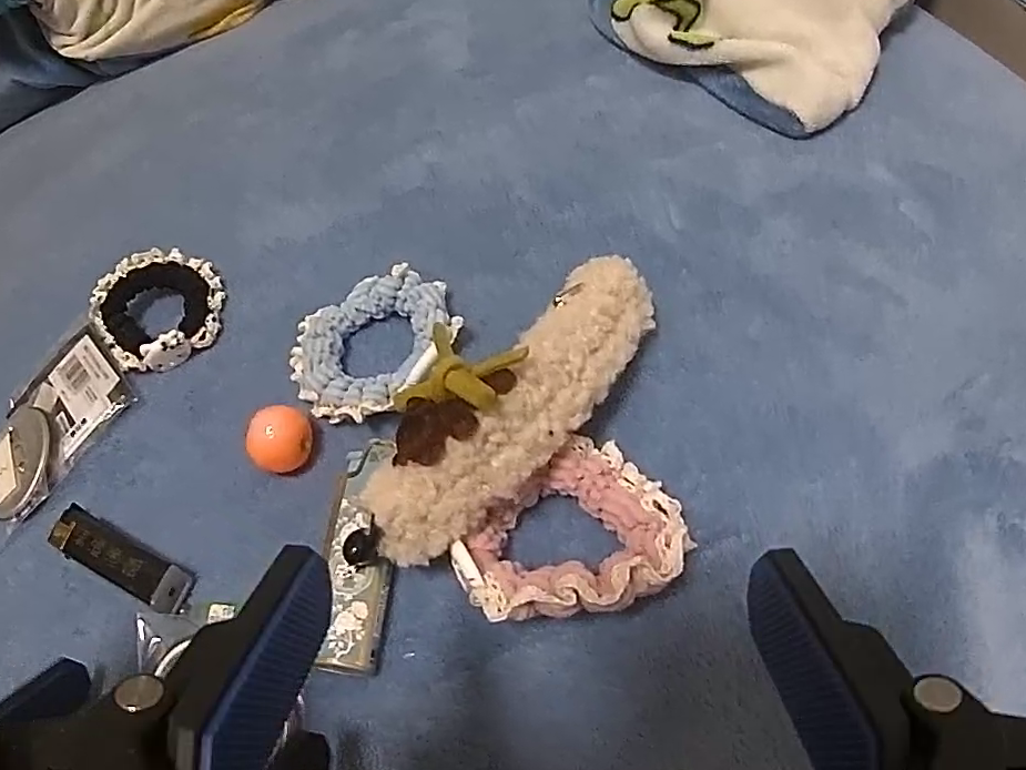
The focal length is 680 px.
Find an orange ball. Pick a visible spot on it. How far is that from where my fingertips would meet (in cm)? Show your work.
Where the fingertips would meet: pixel (542, 555), depth ~ 12.9 cm
Orange ball: pixel (281, 435), depth ~ 22.1 cm
Forward = object depth - fingertip depth = 22.1 - 12.9 = 9.2 cm
Right of the fingertips ~ -8.8 cm
Down from the fingertips ~ -1.3 cm
Total distance = sqrt(forward**2 + right**2 + down**2) = sqrt(9.2**2 + (-8.8)**2 + (-1.3)**2) = 12.8 cm
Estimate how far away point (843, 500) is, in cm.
18.9
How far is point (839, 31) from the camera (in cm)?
29.6
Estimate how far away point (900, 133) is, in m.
0.287
